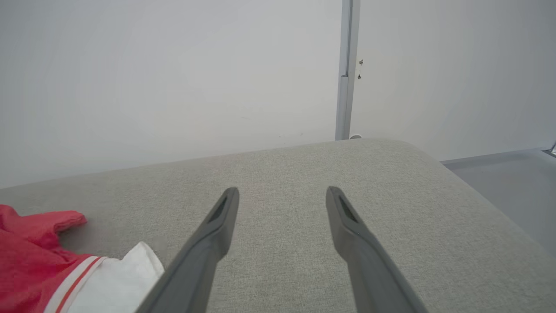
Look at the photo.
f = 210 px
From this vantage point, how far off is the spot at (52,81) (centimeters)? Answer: 47.6 centimeters
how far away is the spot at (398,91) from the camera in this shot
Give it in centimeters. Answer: 66.3 centimeters
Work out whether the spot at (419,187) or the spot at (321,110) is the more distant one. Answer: the spot at (321,110)
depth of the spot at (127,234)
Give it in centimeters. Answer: 27.6 centimeters
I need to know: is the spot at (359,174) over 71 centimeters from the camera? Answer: nope
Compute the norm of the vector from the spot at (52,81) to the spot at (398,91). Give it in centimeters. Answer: 91.9 centimeters
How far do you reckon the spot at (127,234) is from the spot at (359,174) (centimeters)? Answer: 34.5 centimeters
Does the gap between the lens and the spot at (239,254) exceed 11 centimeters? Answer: yep
